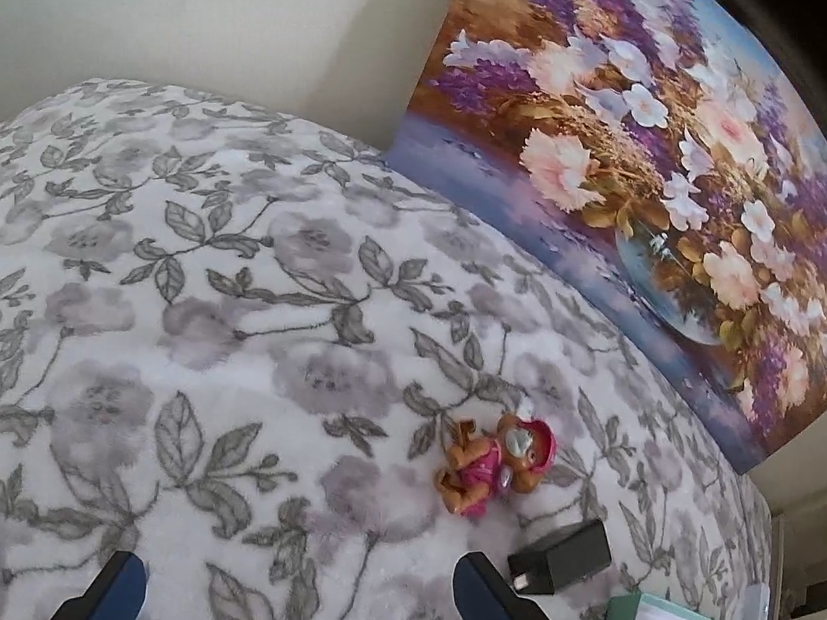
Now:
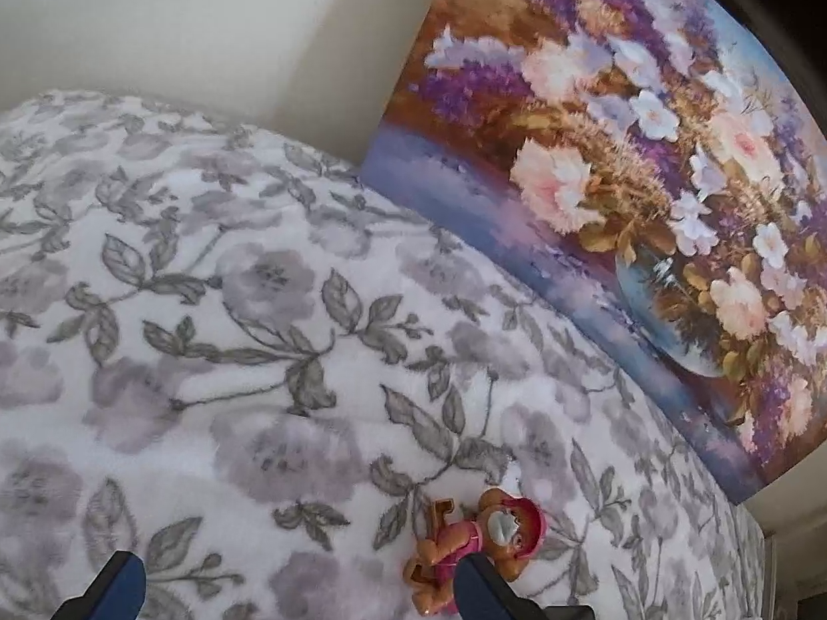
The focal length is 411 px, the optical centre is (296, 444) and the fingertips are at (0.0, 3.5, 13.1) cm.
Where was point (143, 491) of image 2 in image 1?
[209, 402]
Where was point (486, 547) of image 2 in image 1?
[505, 458]
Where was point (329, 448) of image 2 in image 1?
[369, 374]
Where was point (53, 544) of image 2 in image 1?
[124, 448]
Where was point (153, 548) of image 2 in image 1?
[218, 449]
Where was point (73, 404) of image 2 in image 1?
[146, 331]
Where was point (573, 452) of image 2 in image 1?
[579, 399]
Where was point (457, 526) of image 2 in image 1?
[479, 441]
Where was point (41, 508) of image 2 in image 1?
[114, 417]
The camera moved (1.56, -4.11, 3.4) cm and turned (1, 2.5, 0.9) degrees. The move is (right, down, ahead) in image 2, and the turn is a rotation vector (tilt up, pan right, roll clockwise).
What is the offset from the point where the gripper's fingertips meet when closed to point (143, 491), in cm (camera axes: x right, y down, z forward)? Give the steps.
In image 1: (209, 402)
Lens distortion: small
Corrected for the turn = (209, 402) rotated by (-1, -2.5, -0.9) degrees = (190, 410)
Disparity in y = 410 − 491 = -81 px
Pixels from centre = 410 − 444 = -34 px
Depth = (focal length × move down − pixels from centre × move ahead) / disparity = (411 × (-4.11) − (-34) × 3.4) / (-81) = (-1689.21 − (-115.6)) / (-81) = -1573.61 / (-81) = 19.4 cm
Right of the camera ≈ -7.7 cm
Down from the camera ≈ 2.4 cm
Offset = (right, down, depth) − fingertips = (-7.7, 2.4, 19.4) − (0.0, 3.5, 13.1) = (-7.7, -1.1, 6.3) cm
Between the fingers? no
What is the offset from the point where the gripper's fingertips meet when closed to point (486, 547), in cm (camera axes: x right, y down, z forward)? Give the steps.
In image 1: (505, 458)
Lens distortion: too large to triangulate
Depth by eye ≈ 18.4 cm
Right of the camera ≈ 9.4 cm
Down from the camera ≈ 5.1 cm
Offset = (right, down, depth) − fingertips = (9.4, 5.1, 18.4) − (0.0, 3.5, 13.1) = (9.4, 1.6, 5.3) cm
Between the fingers? no
